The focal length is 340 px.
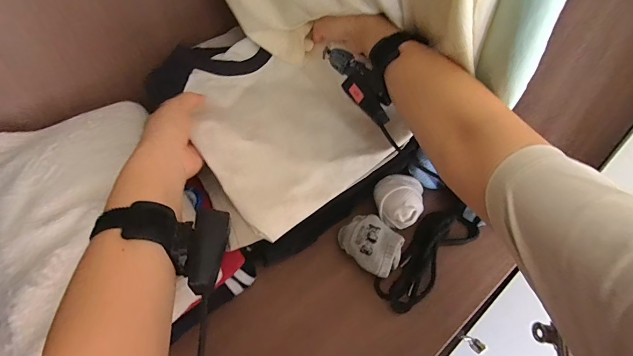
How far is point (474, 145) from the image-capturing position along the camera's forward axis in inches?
10.90

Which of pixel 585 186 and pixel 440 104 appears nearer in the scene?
pixel 585 186

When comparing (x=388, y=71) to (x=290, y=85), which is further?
(x=290, y=85)

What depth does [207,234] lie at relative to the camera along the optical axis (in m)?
0.303

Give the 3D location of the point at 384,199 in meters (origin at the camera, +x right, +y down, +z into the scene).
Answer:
(0.089, 0.027, 0.446)

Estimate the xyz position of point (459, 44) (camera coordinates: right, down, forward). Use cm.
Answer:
(12.4, -11.6, 28.7)

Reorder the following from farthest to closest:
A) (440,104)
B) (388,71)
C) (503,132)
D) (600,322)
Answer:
(388,71)
(440,104)
(503,132)
(600,322)

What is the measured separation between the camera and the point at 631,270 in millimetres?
184

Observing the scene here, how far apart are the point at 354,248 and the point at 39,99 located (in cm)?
47.2

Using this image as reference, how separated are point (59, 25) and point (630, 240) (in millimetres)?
630

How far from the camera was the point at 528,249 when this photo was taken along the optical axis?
0.239m

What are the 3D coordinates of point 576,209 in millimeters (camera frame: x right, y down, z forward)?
(161, 19, 210)

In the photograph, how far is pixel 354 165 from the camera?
413 millimetres

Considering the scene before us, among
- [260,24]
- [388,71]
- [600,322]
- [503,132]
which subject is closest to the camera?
[600,322]

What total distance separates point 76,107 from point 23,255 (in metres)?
0.239

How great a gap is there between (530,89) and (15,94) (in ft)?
2.056

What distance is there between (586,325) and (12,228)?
0.524 metres

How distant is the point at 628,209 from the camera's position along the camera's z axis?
0.201 m

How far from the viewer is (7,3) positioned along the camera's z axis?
15.95 inches

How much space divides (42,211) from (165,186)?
0.607 ft

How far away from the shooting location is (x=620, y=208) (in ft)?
0.664

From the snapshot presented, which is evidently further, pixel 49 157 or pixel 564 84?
pixel 49 157

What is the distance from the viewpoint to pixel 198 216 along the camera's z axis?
0.305m
